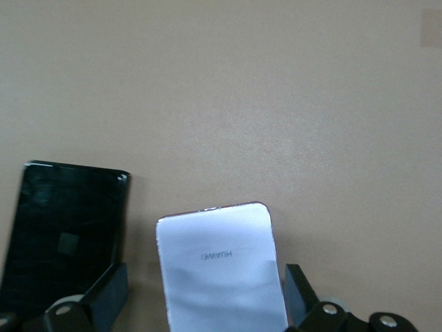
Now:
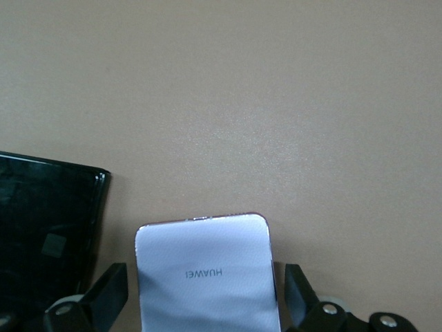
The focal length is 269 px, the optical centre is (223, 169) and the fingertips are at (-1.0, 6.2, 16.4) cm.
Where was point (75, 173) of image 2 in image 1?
[100, 175]
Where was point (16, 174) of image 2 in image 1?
[51, 179]
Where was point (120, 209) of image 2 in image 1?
[140, 205]
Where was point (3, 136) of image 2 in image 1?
[36, 147]
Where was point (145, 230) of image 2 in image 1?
[164, 222]
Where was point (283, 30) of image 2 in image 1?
[275, 37]
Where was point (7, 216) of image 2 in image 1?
[47, 215]
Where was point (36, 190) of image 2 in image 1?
[69, 192]
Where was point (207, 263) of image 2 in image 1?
[219, 247]
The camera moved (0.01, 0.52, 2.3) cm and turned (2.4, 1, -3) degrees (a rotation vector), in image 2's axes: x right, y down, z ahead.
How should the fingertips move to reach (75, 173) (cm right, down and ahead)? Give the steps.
Same point in image 1: (100, 175)
Lens distortion: small
With the camera's turn undone = (100, 175) rotated by (-2.4, -1, 3) degrees = (94, 180)
Shift in x = 94 - 75 = 19 px
Pixels from centre = 94 - 223 = -129 px
Depth = (focal length * move right - pixels from centre * move ahead) / shift = (269 * 0.01 - (-129) * 2.3) / 19 = (2.69 - (-296.7)) / 19 = 299.39 / 19 = 15.8 cm
Right of the camera = (x - centre x) * depth / focal length = (75 - 223) * 15.8 / 269 = -8.7 cm
Down from the camera = (y - centre y) * depth / focal length = (173 - 169) * 15.8 / 269 = 0.2 cm
Offset = (right, down, depth) - fingertips = (-8.7, 0.2, 15.8) - (-1.0, 6.2, 16.4) = (-7.7, -6.0, -0.6) cm
Between the fingers? no
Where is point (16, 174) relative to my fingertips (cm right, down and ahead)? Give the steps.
Same point in image 1: (51, 179)
Lens distortion: small
With the camera's turn undone = (51, 179) rotated by (-2.4, -1, 3) degrees = (43, 181)
Shift in x = 43 - 16 = 27 px
Pixels from centre = 43 - 223 = -180 px
Depth = (focal length * move right - pixels from centre * move ahead) / shift = (269 * 0.01 - (-180) * 2.3) / 27 = (2.69 - (-414)) / 27 = 416.69 / 27 = 15.4 cm
Right of the camera: about -12.0 cm
Down from the camera: about 0.3 cm
Offset = (right, down, depth) - fingertips = (-12.0, 0.3, 15.4) - (-1.0, 6.2, 16.4) = (-11.0, -5.9, -1.0) cm
Between the fingers? no
